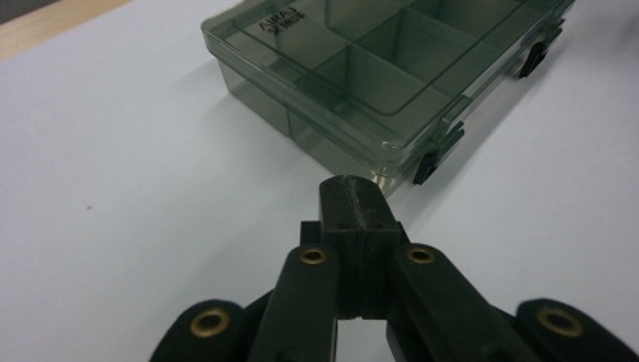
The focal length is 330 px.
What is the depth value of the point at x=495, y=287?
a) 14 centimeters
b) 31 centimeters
a)

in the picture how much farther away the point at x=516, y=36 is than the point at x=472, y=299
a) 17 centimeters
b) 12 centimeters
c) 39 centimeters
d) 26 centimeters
b)

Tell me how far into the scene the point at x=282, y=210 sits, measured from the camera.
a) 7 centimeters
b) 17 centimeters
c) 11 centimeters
b)

